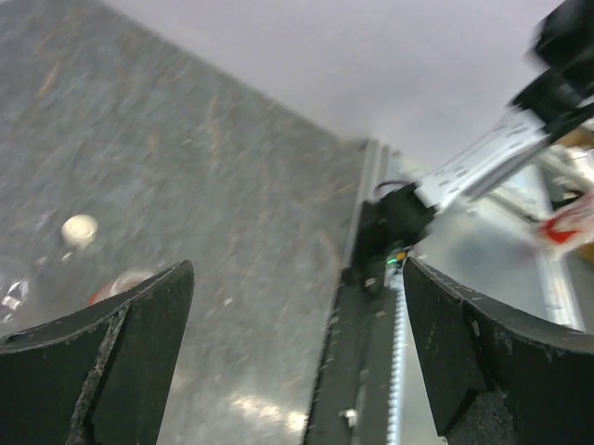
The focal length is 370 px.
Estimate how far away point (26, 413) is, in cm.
6.1
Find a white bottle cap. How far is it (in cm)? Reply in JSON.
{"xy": [79, 231], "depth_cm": 43.4}
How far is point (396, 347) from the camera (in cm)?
56.4
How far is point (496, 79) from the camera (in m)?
0.695
